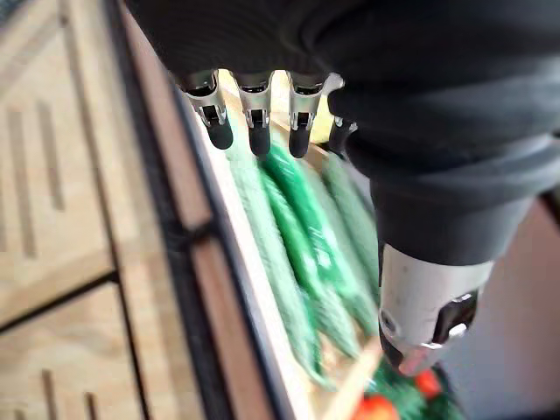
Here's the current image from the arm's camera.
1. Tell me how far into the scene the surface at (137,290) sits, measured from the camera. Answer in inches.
about 11.4 inches
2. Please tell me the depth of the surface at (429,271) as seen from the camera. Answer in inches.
about 2.7 inches
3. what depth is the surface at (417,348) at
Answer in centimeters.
about 8.8 centimeters
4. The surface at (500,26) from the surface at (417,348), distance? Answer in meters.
about 0.088 meters
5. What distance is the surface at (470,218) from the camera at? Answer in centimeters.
about 5.8 centimeters
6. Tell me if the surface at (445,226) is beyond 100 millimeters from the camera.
no
